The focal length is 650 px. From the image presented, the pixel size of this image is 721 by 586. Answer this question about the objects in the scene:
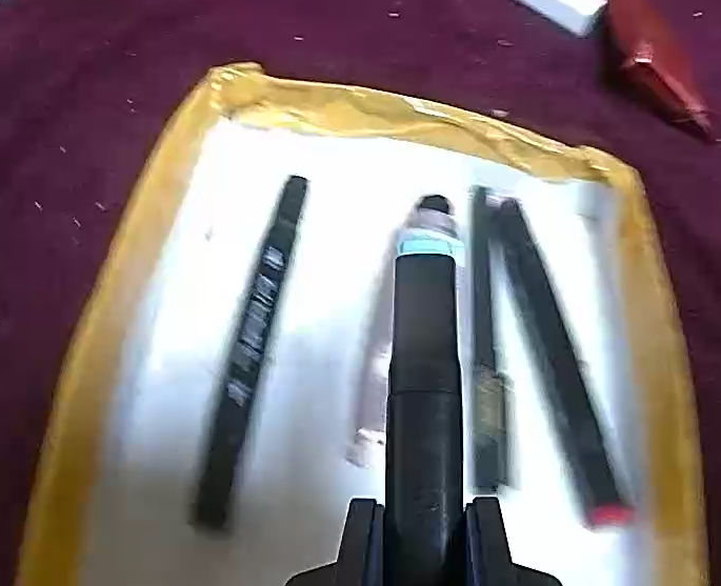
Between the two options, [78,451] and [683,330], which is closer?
[78,451]

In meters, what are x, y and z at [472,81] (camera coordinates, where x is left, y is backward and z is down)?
(-0.062, -0.357, -0.123)

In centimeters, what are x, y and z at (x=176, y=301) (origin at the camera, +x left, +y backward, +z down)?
(6.5, -22.3, 0.2)

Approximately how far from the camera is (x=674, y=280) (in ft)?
0.98

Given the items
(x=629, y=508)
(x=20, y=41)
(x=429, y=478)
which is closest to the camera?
(x=429, y=478)

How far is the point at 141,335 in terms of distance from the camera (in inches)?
8.27

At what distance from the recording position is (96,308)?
0.18 meters

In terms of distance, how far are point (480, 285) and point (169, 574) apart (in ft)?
0.51

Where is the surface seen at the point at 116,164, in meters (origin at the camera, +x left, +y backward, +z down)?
(0.110, -0.273, -0.059)

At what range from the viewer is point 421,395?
0.402 feet

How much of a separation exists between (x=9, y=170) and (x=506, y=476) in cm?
24.7

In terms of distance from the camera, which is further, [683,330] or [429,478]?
[683,330]

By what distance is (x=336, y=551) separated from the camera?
0.19 m

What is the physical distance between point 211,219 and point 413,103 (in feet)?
0.31

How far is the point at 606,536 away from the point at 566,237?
0.13 metres

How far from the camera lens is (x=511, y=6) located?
424 millimetres

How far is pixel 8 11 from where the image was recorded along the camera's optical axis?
1.081ft

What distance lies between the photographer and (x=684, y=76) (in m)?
0.39

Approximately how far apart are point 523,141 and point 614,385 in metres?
0.11

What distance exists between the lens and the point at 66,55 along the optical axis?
311 millimetres

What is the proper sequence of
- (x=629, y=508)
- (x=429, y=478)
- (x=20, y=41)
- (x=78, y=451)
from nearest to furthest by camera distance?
(x=429, y=478), (x=78, y=451), (x=629, y=508), (x=20, y=41)

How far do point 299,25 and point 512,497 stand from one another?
0.29 m

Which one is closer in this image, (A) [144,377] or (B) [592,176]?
(A) [144,377]
